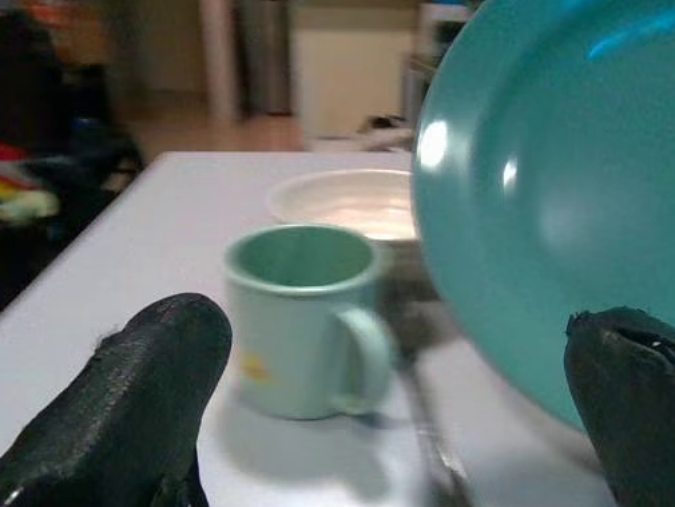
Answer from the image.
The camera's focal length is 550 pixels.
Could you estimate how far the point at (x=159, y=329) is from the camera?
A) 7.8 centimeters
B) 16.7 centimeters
A
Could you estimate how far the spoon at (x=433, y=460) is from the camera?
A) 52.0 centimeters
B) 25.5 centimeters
B
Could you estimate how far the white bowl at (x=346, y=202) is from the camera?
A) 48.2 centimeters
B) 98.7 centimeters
A
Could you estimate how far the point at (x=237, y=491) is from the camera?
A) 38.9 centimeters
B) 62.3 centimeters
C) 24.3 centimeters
C
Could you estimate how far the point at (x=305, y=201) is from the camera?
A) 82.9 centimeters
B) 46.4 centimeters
B
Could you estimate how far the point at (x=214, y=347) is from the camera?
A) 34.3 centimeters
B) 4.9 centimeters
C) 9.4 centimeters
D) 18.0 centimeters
C
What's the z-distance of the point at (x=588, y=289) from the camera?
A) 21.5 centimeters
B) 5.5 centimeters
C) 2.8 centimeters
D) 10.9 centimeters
A
